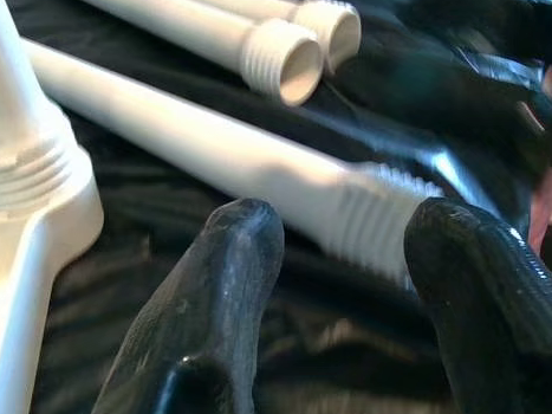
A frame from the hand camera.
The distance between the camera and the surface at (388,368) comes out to 18.3 cm.
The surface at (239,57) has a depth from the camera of 29.8 cm.
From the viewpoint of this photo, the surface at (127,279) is 21.1 cm away.
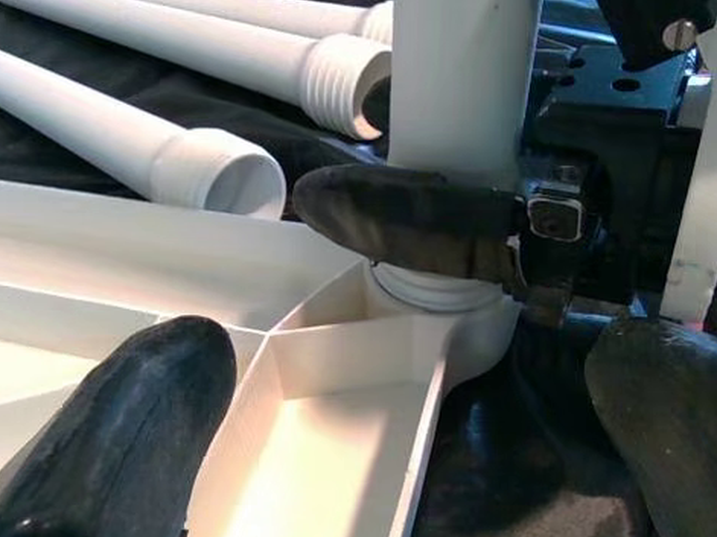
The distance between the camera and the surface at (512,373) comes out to 19.8 cm.
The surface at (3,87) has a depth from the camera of 30.9 cm.
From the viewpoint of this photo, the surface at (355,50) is 30.2 cm away.
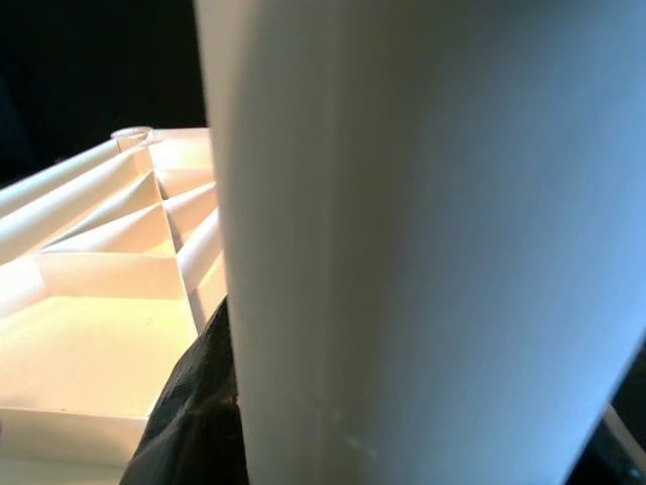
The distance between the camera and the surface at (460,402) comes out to 6.2 cm.
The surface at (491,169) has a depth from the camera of 4.9 cm.
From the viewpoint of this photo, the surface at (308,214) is 5.5 cm away.
